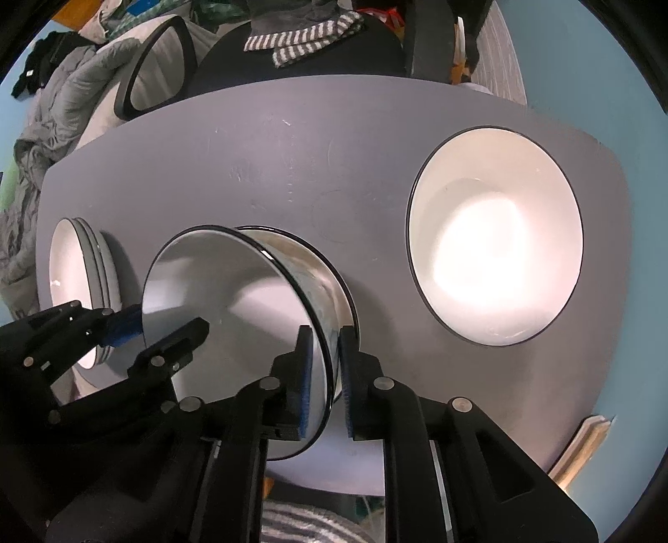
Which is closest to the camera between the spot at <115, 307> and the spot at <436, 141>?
spot at <436, 141>
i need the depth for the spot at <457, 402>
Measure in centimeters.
6.6
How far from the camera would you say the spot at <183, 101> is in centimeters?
18.0
